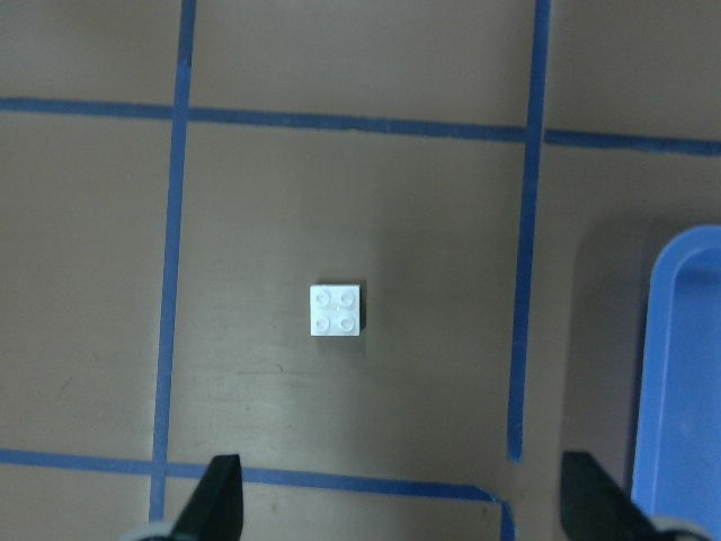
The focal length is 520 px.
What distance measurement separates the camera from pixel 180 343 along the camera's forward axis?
14.25 inches

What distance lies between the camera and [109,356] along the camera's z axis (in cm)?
36.4

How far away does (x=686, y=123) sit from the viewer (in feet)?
1.14

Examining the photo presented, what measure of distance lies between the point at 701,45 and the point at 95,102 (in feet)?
1.35

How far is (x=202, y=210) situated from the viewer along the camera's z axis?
0.36 meters

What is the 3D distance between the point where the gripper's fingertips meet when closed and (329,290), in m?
0.19

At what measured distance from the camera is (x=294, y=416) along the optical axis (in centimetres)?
36.0

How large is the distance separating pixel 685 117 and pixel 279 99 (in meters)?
0.27

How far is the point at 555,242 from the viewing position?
351 millimetres

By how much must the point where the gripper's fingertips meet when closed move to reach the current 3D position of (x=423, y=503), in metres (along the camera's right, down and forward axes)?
(0.028, 0.100, 0.197)

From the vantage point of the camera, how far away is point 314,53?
0.35 metres

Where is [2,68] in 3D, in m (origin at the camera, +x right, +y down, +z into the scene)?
(-0.252, -0.143, 0.363)

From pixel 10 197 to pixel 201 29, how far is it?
7.00 inches

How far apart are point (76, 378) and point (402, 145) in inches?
10.96

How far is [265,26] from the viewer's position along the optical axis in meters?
0.36

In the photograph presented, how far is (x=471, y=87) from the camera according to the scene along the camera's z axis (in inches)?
13.85

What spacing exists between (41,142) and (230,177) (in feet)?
0.45

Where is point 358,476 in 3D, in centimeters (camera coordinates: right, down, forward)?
(-0.3, 14.0, 35.8)

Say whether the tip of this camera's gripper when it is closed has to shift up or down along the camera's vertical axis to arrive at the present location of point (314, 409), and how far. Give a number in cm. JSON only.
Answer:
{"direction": "down", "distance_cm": 3.7}

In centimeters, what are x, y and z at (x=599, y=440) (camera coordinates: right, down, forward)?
(15.9, 11.2, 35.1)

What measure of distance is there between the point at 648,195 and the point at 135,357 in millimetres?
366

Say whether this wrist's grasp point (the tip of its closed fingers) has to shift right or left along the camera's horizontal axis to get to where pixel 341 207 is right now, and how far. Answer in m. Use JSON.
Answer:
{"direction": "left", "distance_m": 0.027}
